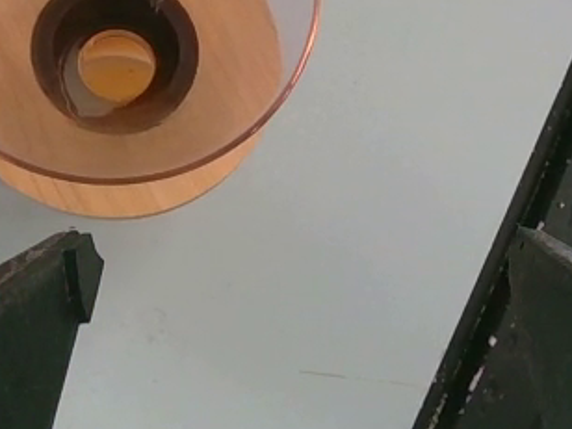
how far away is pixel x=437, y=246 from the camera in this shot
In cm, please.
43.2 centimetres
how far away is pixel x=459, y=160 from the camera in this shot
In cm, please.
44.0 centimetres
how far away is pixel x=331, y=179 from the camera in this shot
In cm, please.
42.1 centimetres
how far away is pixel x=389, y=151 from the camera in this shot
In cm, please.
43.0 centimetres
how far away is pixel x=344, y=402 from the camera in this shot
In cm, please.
41.1 centimetres
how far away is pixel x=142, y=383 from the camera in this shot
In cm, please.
38.9 centimetres
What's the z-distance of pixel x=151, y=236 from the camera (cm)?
39.6 centimetres
